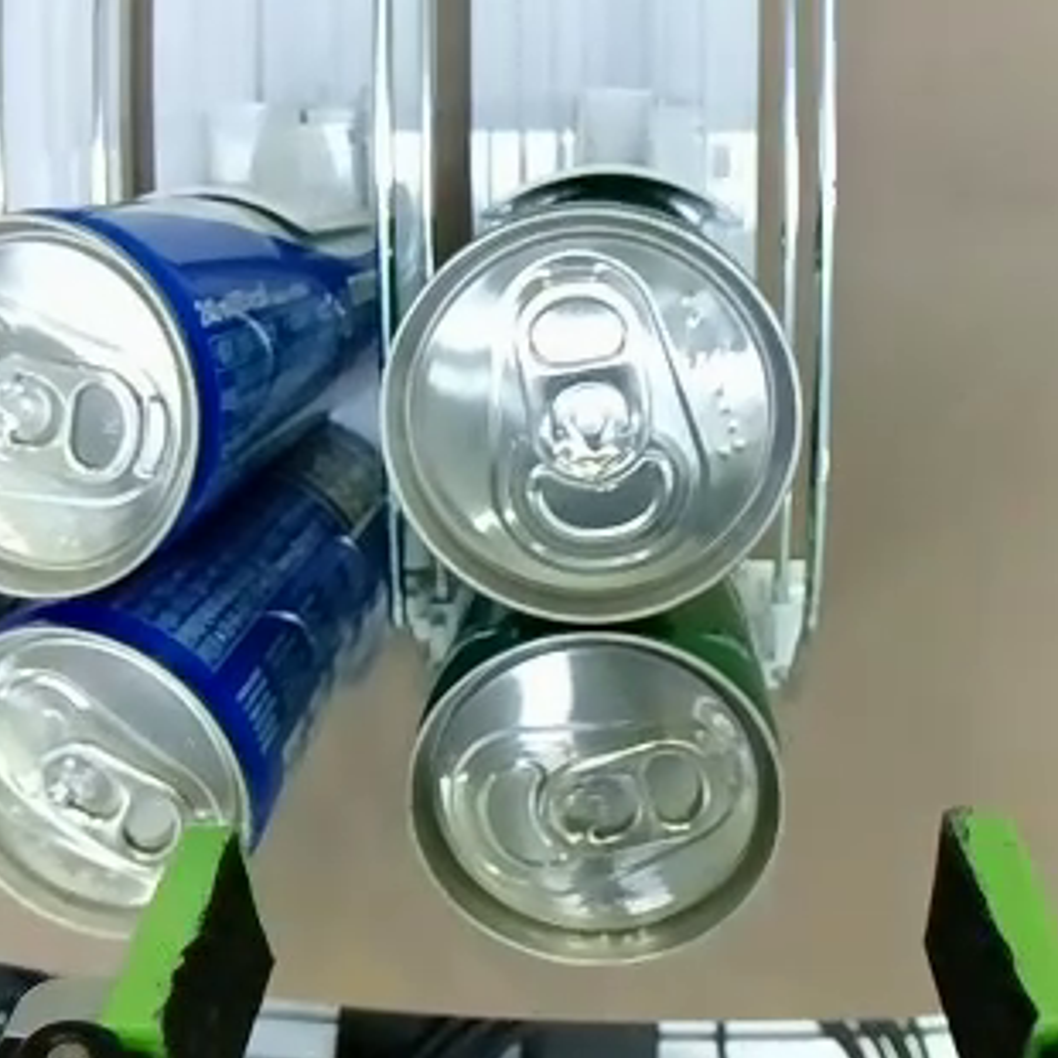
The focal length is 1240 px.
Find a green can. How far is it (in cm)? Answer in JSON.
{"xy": [595, 773], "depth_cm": 15.8}
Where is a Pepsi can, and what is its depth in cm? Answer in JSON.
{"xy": [93, 370], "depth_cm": 14.8}
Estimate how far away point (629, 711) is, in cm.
15.7
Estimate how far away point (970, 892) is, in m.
0.119
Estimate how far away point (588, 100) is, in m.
0.271
